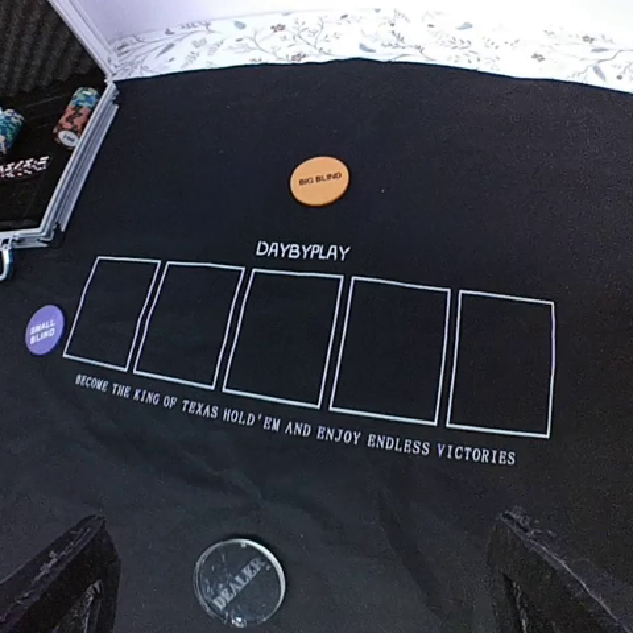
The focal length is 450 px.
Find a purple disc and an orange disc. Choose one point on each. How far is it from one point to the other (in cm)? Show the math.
Purple disc: pixel (44, 332), depth ~ 36.0 cm
Orange disc: pixel (318, 178), depth ~ 35.6 cm
Gap in the image plane ~ 27.6 cm
Depth gap = 36.0 - 35.6 = 0.4 cm
Straight-line distance = sqrt(gap in the image plane**2 + depth gap**2) = sqrt(27.6**2 + 0.4**2) = 27.6 cm
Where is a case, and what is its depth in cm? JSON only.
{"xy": [28, 52], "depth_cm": 40.0}
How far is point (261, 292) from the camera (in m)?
0.33
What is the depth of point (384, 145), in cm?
35.8
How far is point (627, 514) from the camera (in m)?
0.22
